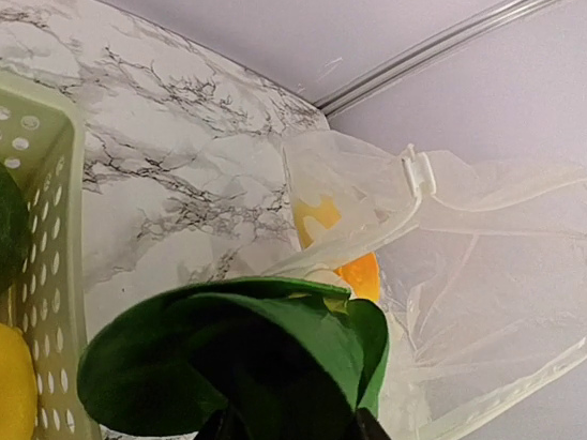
| the point at (208, 358) range from camera (cm) | 9.2 |
| the point at (17, 91) range from camera (cm) | 11.1 |
| the point at (133, 272) range from camera (cm) | 22.2 |
